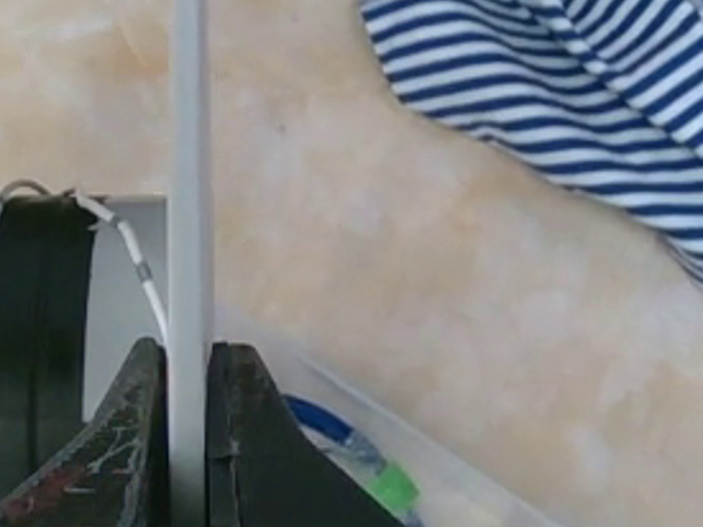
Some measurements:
Seen from the camera, the spot at pixel (456, 124) lies at a depth of 18.0 in.
Seen from the camera, the spot at pixel (187, 471) lies at a depth of 4.2 in.
Seen from the camera, the spot at pixel (49, 369) lies at a depth of 6.4 in.
Seen from the camera, the spot at pixel (62, 157) lies at a depth of 17.9 in.
Seen from the camera, the spot at pixel (323, 85) lies at a depth of 18.6 in.
Seen from the camera, the spot at pixel (54, 277) lies at a depth of 6.6 in.
Along the camera's viewing axis, the spot at pixel (691, 438) is 17.5 in out.
